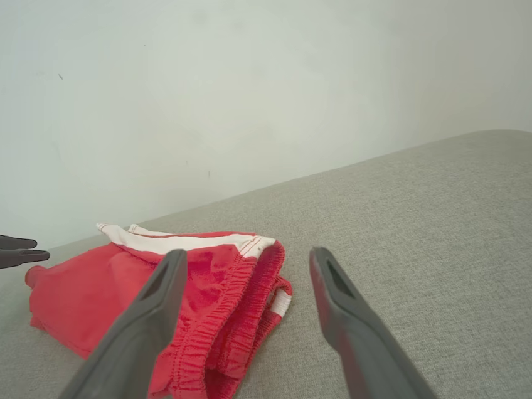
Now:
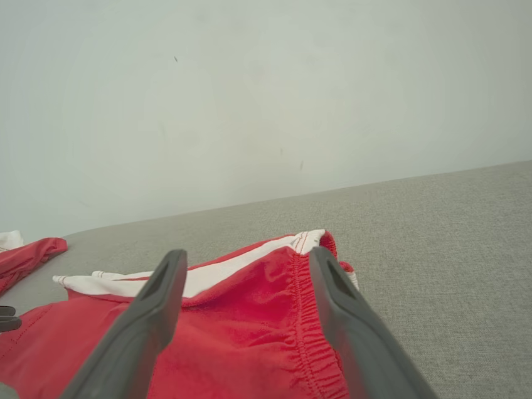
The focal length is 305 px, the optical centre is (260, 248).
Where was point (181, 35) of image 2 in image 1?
[61, 52]
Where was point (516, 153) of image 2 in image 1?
[394, 145]
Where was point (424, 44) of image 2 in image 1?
[300, 52]
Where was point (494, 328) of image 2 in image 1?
hidden
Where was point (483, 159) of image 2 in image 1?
[368, 153]
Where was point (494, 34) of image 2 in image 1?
[359, 40]
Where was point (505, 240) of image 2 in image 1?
[371, 225]
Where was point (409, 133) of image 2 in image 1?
[301, 135]
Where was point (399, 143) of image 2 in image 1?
[295, 145]
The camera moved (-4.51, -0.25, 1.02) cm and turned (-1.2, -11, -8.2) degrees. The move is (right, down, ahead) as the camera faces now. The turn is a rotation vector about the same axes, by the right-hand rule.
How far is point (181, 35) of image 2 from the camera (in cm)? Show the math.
Match in image 1: (61, 52)
Lens distortion: too large to triangulate
Estimated depth ≈ 53.8 cm
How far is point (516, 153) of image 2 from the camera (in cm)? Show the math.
Match in image 1: (394, 145)
Lens distortion: too large to triangulate
Estimated depth ≈ 50.2 cm
